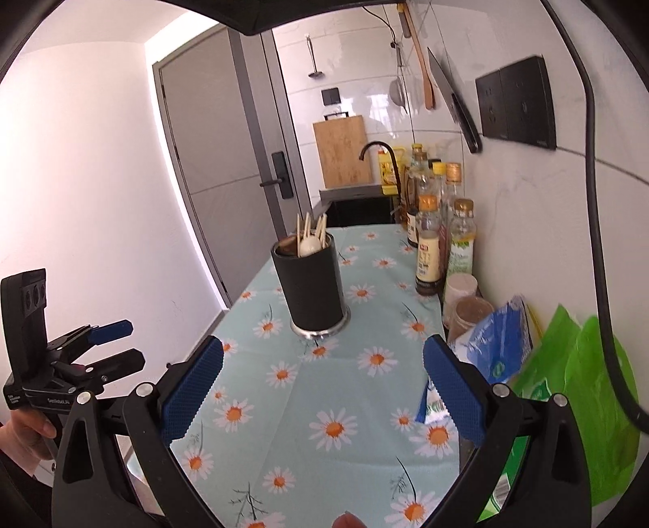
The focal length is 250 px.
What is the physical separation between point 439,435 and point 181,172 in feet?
6.078

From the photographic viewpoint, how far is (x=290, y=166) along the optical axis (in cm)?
128.2

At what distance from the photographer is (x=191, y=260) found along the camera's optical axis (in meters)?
1.698

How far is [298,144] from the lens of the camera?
1.203 metres

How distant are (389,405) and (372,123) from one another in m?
1.196

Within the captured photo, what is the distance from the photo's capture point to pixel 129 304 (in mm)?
1155

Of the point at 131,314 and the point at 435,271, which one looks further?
the point at 131,314

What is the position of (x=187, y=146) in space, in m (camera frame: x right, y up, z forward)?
(-0.884, 0.811, 1.321)

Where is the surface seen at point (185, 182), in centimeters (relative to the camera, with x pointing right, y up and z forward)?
(-94.1, 60.0, 146.8)

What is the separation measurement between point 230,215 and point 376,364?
1.457m

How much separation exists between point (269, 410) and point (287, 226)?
127.7 centimetres

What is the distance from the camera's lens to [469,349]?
9.87 inches

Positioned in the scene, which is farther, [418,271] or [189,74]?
[189,74]

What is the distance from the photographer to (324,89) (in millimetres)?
1007

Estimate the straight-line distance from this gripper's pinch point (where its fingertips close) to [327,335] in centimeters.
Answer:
32.0

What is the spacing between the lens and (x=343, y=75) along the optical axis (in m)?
0.947

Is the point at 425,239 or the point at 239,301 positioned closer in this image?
the point at 425,239

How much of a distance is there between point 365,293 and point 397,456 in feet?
1.132

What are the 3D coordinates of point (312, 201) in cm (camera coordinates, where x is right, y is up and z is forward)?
(-5.3, 38.3, 137.0)

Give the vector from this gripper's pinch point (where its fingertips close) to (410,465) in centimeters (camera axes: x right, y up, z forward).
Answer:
(10.2, -19.2, 8.1)

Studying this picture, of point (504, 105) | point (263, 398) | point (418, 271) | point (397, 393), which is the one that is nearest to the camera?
point (504, 105)

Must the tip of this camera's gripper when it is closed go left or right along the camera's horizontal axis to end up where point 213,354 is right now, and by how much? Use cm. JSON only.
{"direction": "left", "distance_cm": 4.9}

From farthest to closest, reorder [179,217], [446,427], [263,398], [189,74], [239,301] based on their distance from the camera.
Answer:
[179,217]
[189,74]
[239,301]
[263,398]
[446,427]

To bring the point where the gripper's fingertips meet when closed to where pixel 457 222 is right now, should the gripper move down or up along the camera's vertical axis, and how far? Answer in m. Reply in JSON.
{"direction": "up", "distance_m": 0.111}

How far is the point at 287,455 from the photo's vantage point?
0.828 ft

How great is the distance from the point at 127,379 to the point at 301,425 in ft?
4.729

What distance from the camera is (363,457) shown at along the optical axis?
0.235m
